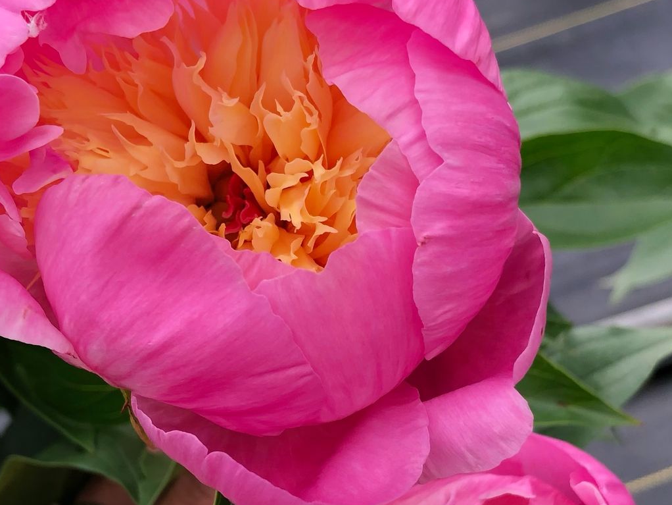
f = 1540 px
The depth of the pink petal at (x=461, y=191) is 24 cm.
